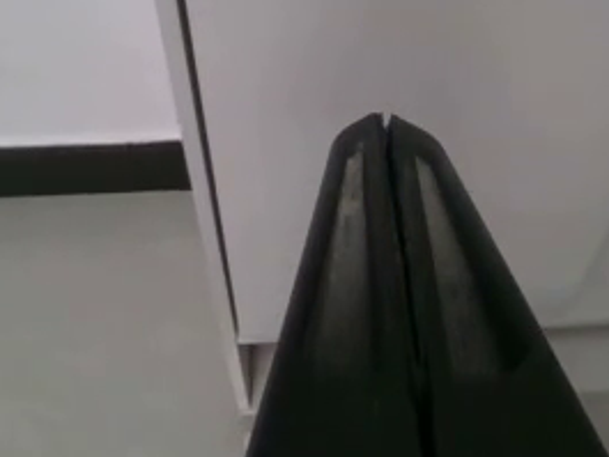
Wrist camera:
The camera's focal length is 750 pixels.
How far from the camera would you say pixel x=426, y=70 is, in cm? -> 27.4 cm
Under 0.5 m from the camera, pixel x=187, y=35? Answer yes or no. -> Yes
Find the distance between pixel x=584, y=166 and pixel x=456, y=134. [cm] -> 6.5 cm
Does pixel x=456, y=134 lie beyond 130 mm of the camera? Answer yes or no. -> Yes
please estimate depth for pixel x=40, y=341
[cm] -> 56.2 cm
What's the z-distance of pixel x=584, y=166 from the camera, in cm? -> 32.3 cm
